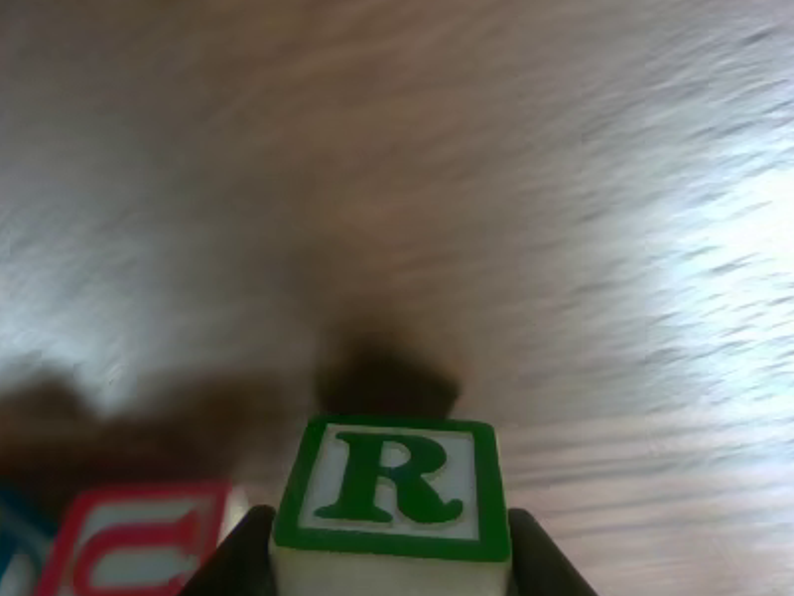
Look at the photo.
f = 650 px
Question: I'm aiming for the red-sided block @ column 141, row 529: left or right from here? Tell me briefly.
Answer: Confirmed: left.

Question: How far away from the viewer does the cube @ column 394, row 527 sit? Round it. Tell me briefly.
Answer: Roughly 8 cm from the viewpoint.

